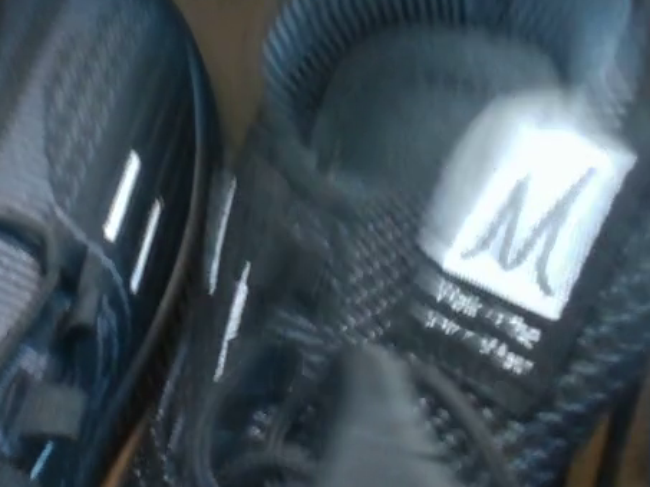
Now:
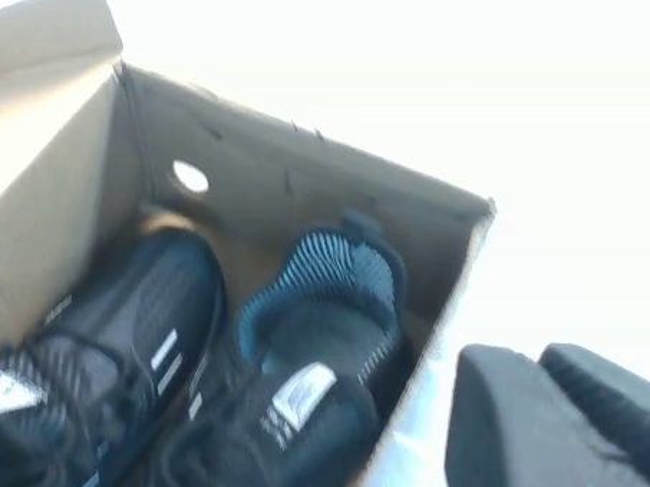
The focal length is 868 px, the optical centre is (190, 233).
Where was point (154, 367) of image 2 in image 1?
[111, 237]
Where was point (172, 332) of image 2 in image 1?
[131, 157]
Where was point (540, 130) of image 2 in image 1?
out of view
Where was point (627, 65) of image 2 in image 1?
out of view
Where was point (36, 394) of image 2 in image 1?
out of view
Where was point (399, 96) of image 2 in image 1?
out of view
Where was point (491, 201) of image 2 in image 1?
out of view
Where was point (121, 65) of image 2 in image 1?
out of view
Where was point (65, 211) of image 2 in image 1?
out of view
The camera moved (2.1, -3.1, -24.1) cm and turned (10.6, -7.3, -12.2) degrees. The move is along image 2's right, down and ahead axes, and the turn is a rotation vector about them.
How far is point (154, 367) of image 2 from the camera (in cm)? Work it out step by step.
Match in image 1: (111, 237)
Lens distortion: small
Without the rotation = (111, 237) rotated by (-10.6, 7.3, 12.2) degrees = (205, 393)
Parallax in x = 205 - 154 = 51 px
Pixels from centre = 205 - 190 = 15 px
Depth = (focal length × move right - pixels from centre × move ahead) / parallax = (868 × 2.1 - 15 × (-24.1)) / 51 = (1822.8 - (-361.5)) / 51 = 2184.3 / 51 = 42.8 cm
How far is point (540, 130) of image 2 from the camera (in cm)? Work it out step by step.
Match in image 1: out of view, so can't triangulate
Depth by eye ≈ 57.6 cm
